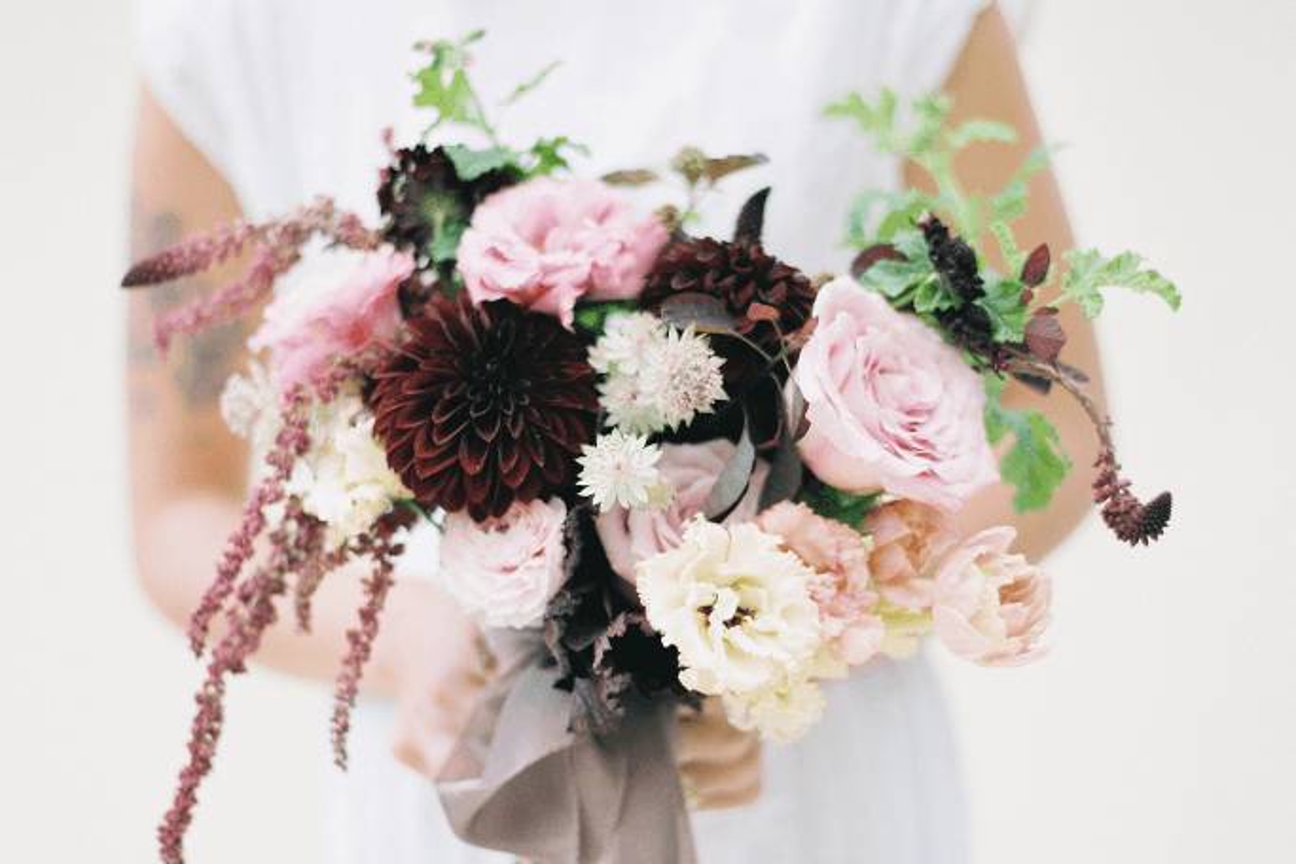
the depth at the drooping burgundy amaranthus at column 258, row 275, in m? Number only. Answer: 0.787
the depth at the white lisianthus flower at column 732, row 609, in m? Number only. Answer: 0.705
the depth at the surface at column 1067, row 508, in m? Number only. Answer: 1.040
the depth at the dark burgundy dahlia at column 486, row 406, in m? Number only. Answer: 0.727
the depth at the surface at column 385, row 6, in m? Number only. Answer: 1.017
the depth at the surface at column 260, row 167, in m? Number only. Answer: 1.054
